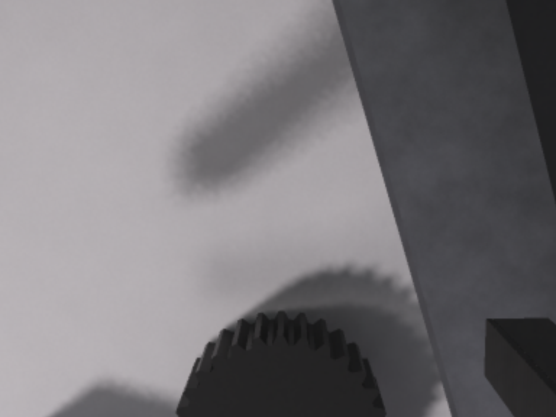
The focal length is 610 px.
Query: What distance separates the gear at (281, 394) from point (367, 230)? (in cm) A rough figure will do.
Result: 5 cm
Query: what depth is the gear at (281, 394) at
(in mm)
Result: 152 mm
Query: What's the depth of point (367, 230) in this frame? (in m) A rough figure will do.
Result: 0.16 m
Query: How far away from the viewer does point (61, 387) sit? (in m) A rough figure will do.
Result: 0.17 m
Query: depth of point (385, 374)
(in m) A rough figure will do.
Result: 0.17 m
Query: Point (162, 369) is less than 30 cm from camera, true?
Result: yes
